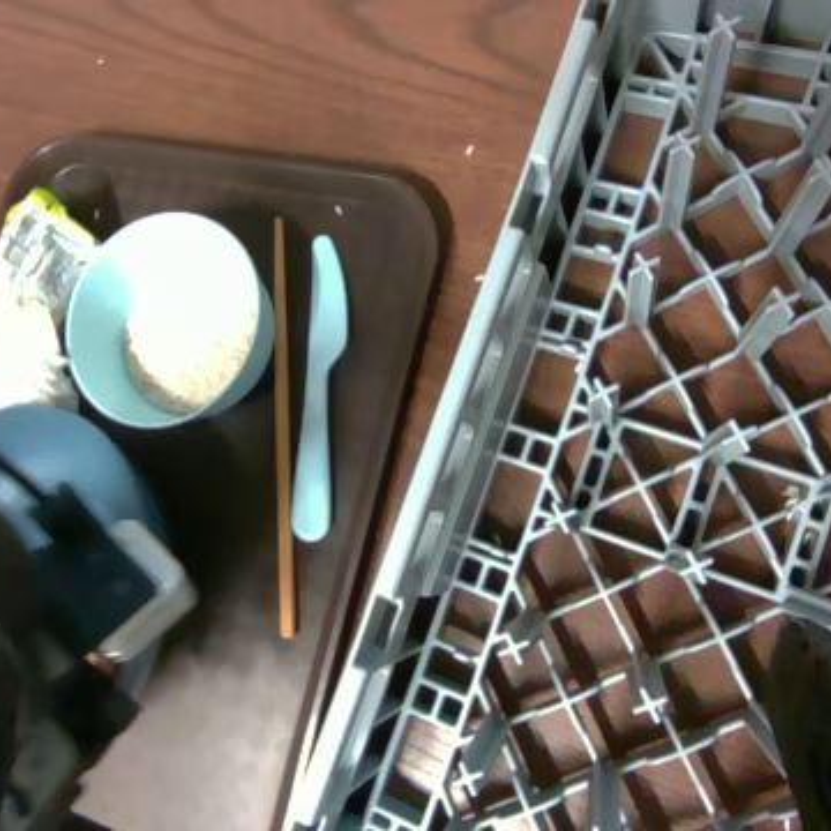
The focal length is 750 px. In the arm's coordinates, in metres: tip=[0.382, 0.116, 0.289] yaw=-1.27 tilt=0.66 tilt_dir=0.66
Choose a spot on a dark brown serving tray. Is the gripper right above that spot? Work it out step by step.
Dark brown serving tray: at (204, 751)
Going straight down, the gripper lands at: (558, 587)
Offset right in the picture ≈ -0.194 m
Offset up in the picture ≈ -0.092 m
Picture right, in the arm's axes = (cos(yaw), sin(yaw)) = (cos(-1.27), sin(-1.27)) = (0.296, -0.955)
Picture up, in the arm's axes = (-sin(yaw), cos(yaw)) = (0.955, 0.296)
Move = offset right × picture right + offset up × picture up = -0.194 × (0.296, -0.955) + (-0.092) × (0.955, 0.296) = (-0.145, 0.158) m
Target = tip + move = (0.382, 0.116) + (-0.145, 0.158) = (0.237, 0.274) m
Distance to move = √((-0.145)² + 0.158²) = 0.214 m
Lined up (within 0.02 m)? 0.214 ≥ 0.02, so no
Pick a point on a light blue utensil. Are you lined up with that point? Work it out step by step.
Light blue utensil: at (326, 298)
Going straight down, the gripper lands at: (558, 587)
Offset right in the picture ≈ -0.123 m
Offset up in the picture ≈ 0.158 m
Picture right, in the arm's axes = (cos(yaw), sin(yaw)) = (cos(-1.27), sin(-1.27)) = (0.296, -0.955)
Picture up, in the arm's axes = (-sin(yaw), cos(yaw)) = (0.955, 0.296)
Move = offset right × picture right + offset up × picture up = -0.123 × (0.296, -0.955) + 0.158 × (0.955, 0.296) = (0.114, 0.164) m
Target = tip + move = (0.382, 0.116) + (0.114, 0.164) = (0.496, 0.280) m
Distance to move = √(0.114² + 0.164²) = 0.200 m
Lined up (within 0.02 m)? 0.200 ≥ 0.02, so no
